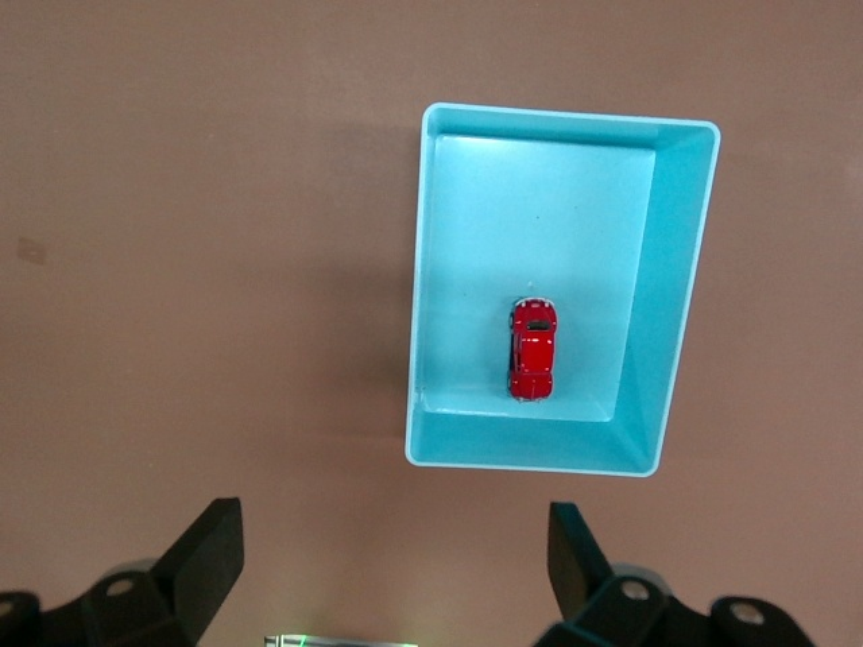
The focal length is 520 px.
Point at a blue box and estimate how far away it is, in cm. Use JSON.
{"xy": [674, 283], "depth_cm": 47.4}
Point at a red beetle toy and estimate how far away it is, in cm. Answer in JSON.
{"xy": [533, 349], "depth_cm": 52.7}
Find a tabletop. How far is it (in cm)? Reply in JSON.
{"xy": [202, 202], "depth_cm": 53.4}
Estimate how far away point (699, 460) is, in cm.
60.3
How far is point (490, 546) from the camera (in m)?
0.632
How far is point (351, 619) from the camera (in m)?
0.661
